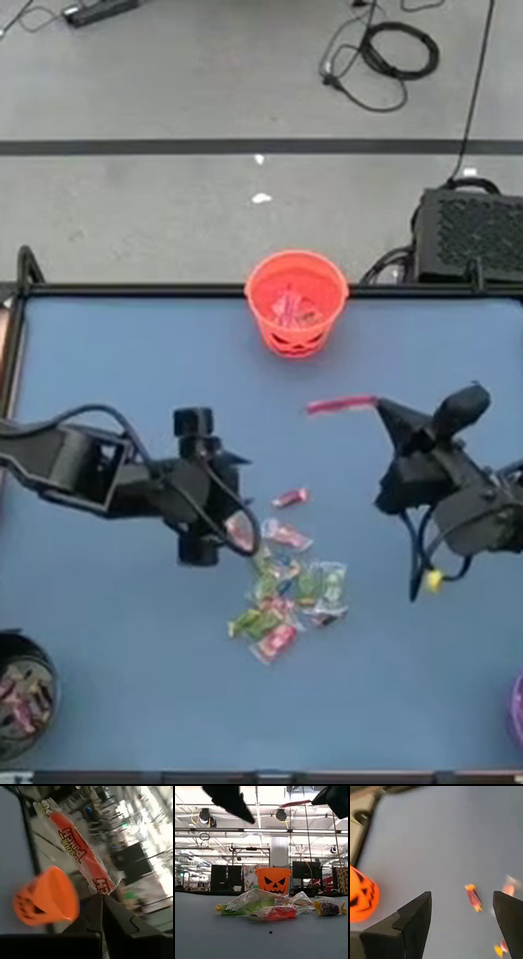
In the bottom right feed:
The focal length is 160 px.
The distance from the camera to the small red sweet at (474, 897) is 29 centimetres.
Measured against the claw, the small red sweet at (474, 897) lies right.
